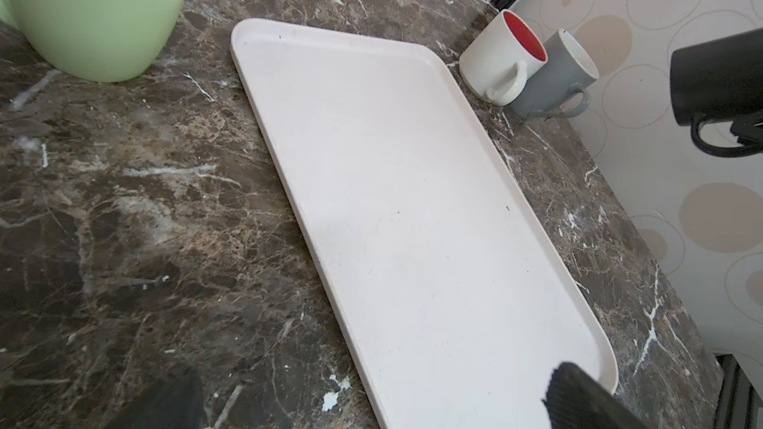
- how far to the handle near x=499, y=95 from the fingertips
I need it in millimetres. Leave out the unit.
= 416
- What's the approach-axis offset to the tray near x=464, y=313 from the fingertips? I need it in millimetres. Leave out the unit.
= 143
- Sideways, where's the tray compared to the fingertips? I need it in millimetres.
= 73 to the right
